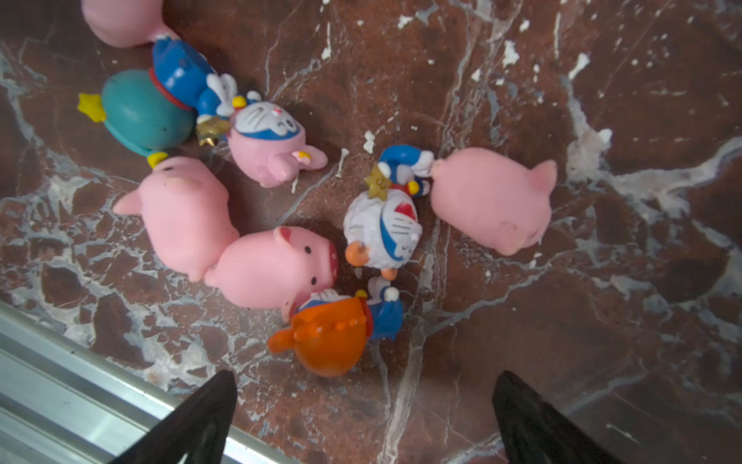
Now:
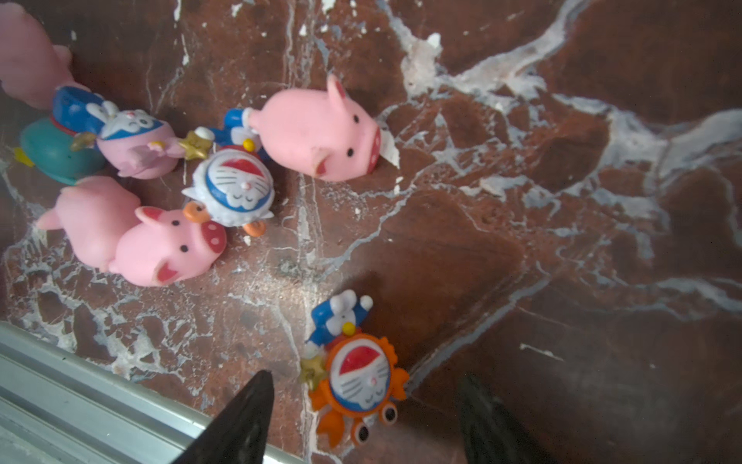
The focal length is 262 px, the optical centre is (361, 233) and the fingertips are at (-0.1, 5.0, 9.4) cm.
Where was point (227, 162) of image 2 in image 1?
[397, 206]
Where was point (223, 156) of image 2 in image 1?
[394, 198]
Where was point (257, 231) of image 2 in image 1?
[392, 275]
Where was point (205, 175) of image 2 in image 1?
[380, 218]
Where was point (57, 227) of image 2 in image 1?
[134, 212]
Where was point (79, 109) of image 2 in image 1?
[192, 75]
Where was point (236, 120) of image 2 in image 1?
[405, 157]
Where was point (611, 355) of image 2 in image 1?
[676, 444]
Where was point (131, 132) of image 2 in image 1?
[279, 135]
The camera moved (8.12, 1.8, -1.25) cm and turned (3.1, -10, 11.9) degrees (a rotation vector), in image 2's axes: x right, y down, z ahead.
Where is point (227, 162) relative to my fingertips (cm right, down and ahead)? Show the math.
Same point in image 1: (397, 206)
Lens distortion: small
Corrected for the turn = (397, 206) rotated by (-3.1, 10, -11.9) degrees = (439, 208)
Shift in x = 439 − 227 = 212 px
Pixels from centre = 439 − 361 = 78 px
Depth = (focal length × move right − pixels from centre × move ahead) ÷ shift = (262 × 8.12 − 78 × (-1.25)) ÷ 212 = (2127.44 − (-97.5)) ÷ 212 = 2224.94 ÷ 212 = 10.5 cm
Right of the camera = (x − centre x) × depth ÷ focal length = (227 − 361) × 10.5 ÷ 262 = -5.4 cm
Down from the camera = (y − centre y) × depth ÷ focal length = (162 − 233) × 10.5 ÷ 262 = -2.8 cm
From the fingertips = (right, down, depth) − fingertips = (-5.4, -2.8, 10.5) − (-0.1, 5.0, 9.4) = (-5.3, -7.8, 1.1) cm
Between the fingers? no
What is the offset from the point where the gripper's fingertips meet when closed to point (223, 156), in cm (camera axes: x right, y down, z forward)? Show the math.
Same point in image 1: (394, 198)
Lens distortion: small
Corrected for the turn = (394, 198) rotated by (-3.1, 10, -11.9) degrees = (434, 200)
Shift in x = 434 − 223 = 211 px
Pixels from centre = 434 − 361 = 73 px
Depth = (focal length × move right − pixels from centre × move ahead) ÷ shift = (262 × 8.12 − 73 × (-1.25)) ÷ 211 = (2127.44 − (-91.25)) ÷ 211 = 2218.69 ÷ 211 = 10.5 cm
Right of the camera ≈ -5.5 cm
Down from the camera ≈ -2.9 cm
From the fingertips = (right, down, depth) − fingertips = (-5.5, -2.9, 10.5) − (-0.1, 5.0, 9.4) = (-5.4, -7.9, 1.1) cm
Between the fingers? no
